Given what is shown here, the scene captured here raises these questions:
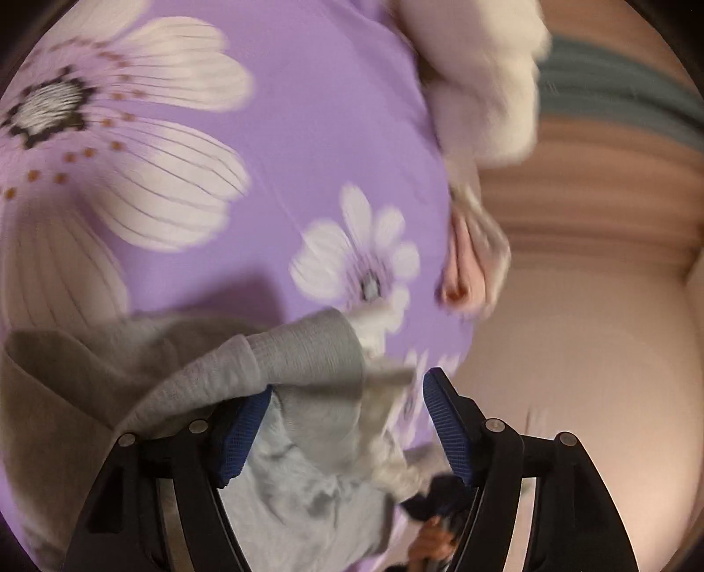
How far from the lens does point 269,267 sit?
0.166 meters

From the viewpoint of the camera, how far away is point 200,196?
0.117 meters

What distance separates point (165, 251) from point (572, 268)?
1.778 meters

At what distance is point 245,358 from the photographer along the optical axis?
3.39 inches

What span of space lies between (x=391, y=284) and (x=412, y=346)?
0.143 metres

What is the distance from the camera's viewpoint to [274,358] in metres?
0.091

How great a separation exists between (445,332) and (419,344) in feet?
0.536

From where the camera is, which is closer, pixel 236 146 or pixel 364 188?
pixel 236 146

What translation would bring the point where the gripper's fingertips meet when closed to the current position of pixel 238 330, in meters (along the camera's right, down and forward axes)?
(-0.062, -0.020, 0.011)

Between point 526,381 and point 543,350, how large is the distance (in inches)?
7.31

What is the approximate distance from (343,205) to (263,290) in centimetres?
12.8

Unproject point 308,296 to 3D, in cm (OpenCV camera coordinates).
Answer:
(-3.2, -0.5, 20.6)

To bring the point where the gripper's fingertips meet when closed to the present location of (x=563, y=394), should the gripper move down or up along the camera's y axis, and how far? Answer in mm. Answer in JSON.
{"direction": "down", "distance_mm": 393}

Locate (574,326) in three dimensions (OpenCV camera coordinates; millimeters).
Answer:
(1161, 122, 1056)

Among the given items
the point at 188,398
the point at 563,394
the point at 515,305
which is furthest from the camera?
the point at 515,305

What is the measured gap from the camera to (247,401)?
0.293 feet

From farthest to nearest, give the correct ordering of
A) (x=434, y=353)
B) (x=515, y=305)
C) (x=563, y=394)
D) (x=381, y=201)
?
(x=515, y=305) > (x=563, y=394) > (x=434, y=353) > (x=381, y=201)

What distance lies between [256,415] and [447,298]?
468 mm

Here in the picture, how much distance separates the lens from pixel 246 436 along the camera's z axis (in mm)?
86

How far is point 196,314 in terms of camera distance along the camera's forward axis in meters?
0.120

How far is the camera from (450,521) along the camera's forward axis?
11.50 inches

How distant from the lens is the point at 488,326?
129.9cm

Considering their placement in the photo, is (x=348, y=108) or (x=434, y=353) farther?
(x=434, y=353)

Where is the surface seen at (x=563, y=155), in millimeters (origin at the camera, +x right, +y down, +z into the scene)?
(930, -648, 783)

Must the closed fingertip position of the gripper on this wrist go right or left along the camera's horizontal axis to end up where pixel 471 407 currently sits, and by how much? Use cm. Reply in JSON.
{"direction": "right", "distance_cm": 4.2}

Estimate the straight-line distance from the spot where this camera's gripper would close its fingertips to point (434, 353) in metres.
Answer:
0.503
